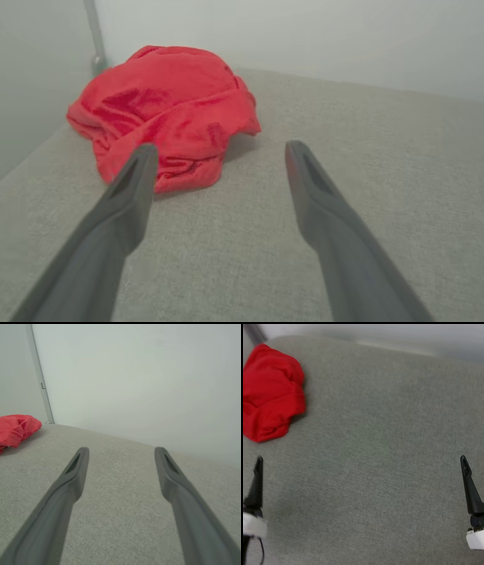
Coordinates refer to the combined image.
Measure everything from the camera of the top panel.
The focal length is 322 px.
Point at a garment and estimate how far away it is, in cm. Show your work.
Pixel: (165, 107)
Endpoints: (96, 165), (240, 78)
Size in pixels = √((240 - 96)² + (165 - 78)²) = 168 px
Physical size ≈ 15.5 cm
Distance = focal length · physical size / size in pixels = 322 · 15.5 / 168 = 29.7 cm
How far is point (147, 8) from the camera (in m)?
0.71
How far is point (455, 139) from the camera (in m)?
0.33
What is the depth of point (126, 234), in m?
0.08
